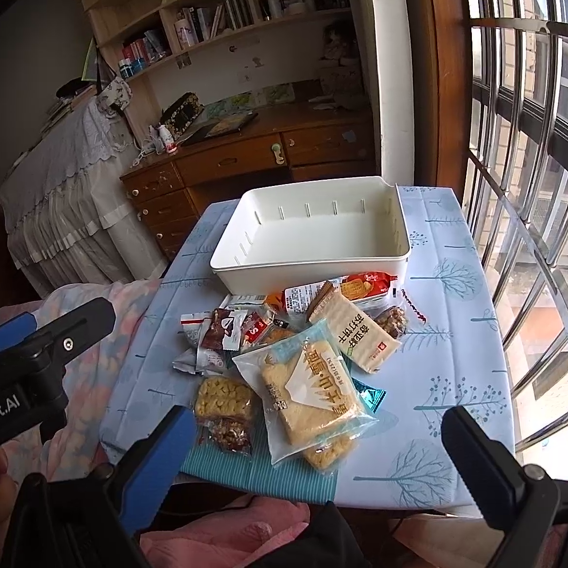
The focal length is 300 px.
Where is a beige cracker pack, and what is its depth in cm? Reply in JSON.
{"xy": [355, 333], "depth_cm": 38.5}
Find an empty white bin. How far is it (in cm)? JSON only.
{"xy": [312, 231], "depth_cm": 58.8}
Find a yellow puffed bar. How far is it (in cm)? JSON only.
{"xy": [223, 398], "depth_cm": 37.5}
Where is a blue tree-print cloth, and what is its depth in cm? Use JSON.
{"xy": [452, 328], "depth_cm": 41.1}
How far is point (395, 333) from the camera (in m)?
0.396
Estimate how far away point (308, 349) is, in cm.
35.8
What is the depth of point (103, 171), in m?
1.047
